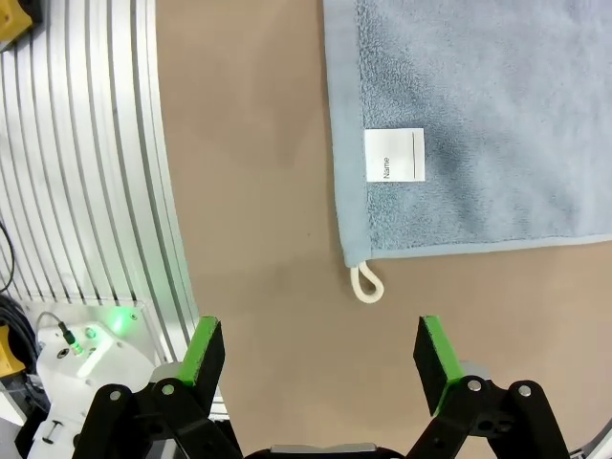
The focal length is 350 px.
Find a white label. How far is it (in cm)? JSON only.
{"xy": [394, 154], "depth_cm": 19.5}
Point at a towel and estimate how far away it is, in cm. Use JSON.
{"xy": [479, 114], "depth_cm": 18.4}
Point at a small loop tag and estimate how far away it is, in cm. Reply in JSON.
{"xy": [365, 285], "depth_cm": 23.3}
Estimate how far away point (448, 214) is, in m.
0.211
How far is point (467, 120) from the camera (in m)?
0.186
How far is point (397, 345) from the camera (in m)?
0.254
